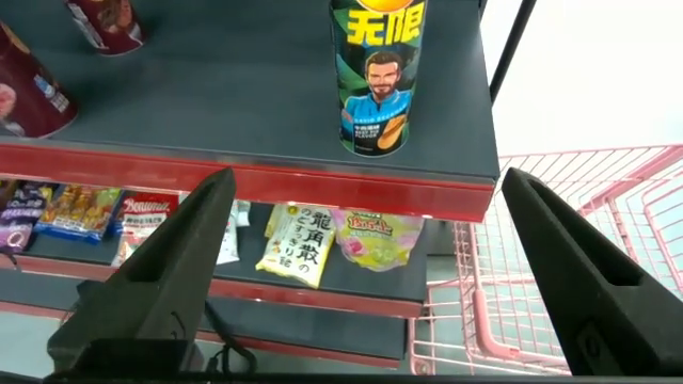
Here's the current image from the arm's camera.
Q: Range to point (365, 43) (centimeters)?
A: around 21.6 cm
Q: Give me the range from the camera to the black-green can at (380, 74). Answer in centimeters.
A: around 23.5 cm
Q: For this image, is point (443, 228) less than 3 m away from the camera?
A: yes
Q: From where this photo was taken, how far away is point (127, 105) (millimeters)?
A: around 375 mm
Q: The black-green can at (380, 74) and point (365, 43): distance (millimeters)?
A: around 25 mm
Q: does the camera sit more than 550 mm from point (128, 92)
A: no
